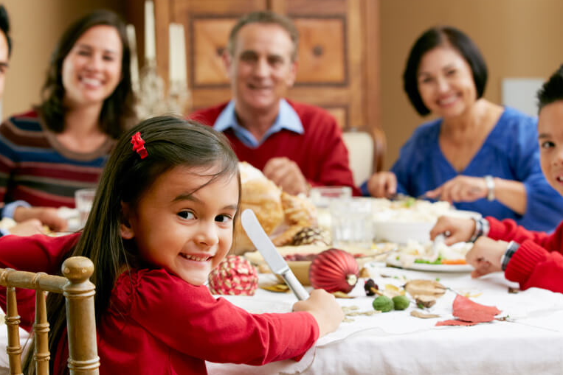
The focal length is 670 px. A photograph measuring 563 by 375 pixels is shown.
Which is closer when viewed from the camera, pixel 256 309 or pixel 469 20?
pixel 256 309

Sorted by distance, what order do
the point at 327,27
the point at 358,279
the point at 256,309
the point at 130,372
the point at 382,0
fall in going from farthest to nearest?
the point at 382,0, the point at 327,27, the point at 358,279, the point at 256,309, the point at 130,372

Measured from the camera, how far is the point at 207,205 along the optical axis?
2.73 feet

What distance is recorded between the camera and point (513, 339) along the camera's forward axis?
85cm

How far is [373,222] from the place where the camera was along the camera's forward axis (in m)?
1.60

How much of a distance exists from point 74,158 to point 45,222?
0.65 metres

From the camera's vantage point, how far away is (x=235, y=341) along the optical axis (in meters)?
0.79

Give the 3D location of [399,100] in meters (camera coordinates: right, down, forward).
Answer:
(0.82, -0.61, 4.67)

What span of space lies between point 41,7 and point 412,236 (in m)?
3.37

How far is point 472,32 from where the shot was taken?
443cm

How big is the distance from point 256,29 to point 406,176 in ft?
2.67

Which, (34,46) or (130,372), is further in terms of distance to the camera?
(34,46)

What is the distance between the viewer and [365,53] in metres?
3.94

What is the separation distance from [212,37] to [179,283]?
317 centimetres

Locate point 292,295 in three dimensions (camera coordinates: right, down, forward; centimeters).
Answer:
(2, 18, 112)

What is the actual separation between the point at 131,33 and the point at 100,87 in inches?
38.1

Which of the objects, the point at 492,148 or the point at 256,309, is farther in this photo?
the point at 492,148

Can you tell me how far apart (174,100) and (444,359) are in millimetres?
2103

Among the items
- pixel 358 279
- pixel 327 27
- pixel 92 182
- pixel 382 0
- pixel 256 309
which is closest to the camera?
pixel 256 309

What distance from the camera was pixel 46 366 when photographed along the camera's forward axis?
70 centimetres

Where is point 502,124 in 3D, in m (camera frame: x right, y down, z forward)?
(0.80, -0.23, 2.41)

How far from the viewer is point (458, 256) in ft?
4.42

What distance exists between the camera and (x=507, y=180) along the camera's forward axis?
7.38ft
